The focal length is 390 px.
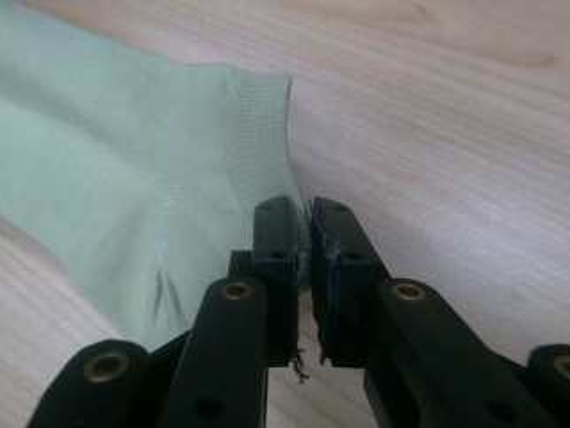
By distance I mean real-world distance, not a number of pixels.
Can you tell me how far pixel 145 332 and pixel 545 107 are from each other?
0.162 m

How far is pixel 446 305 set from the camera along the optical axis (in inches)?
2.75

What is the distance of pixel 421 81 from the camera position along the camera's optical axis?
154 millimetres

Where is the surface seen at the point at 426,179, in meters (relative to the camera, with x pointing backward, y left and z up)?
(-0.144, -0.051, 0.013)

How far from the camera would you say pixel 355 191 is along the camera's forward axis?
0.144m

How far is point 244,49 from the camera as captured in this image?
162mm

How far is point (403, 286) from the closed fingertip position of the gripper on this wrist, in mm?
43

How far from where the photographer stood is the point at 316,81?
0.513 feet

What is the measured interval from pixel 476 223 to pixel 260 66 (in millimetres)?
102

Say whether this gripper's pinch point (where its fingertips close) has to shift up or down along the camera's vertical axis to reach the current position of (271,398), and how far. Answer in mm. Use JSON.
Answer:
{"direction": "down", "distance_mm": 54}

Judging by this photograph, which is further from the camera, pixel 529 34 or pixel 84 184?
pixel 529 34

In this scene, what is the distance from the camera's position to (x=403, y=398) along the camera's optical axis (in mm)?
65

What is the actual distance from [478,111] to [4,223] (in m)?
0.188

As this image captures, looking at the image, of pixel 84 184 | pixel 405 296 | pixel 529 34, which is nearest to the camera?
pixel 405 296

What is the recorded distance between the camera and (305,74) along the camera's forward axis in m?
0.157

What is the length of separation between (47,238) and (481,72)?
0.174 metres

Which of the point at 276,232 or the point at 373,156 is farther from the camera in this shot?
the point at 373,156

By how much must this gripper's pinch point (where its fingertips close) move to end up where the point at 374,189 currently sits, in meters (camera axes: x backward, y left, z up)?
(-0.031, -0.031, 0.015)

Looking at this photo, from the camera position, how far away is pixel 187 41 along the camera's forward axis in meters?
0.164

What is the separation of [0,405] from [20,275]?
0.150 feet

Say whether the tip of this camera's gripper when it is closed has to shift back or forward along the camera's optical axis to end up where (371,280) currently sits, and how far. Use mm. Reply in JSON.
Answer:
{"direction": "back", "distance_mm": 35}

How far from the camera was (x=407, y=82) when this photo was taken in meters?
0.154

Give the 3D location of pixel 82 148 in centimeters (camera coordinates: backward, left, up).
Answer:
(-13.3, 7.2, 2.3)

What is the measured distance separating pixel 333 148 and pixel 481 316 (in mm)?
77

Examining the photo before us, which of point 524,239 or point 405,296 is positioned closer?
point 405,296

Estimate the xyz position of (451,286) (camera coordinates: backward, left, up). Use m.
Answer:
(-0.135, -0.056, -0.024)

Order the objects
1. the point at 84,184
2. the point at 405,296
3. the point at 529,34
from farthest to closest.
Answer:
the point at 529,34
the point at 84,184
the point at 405,296
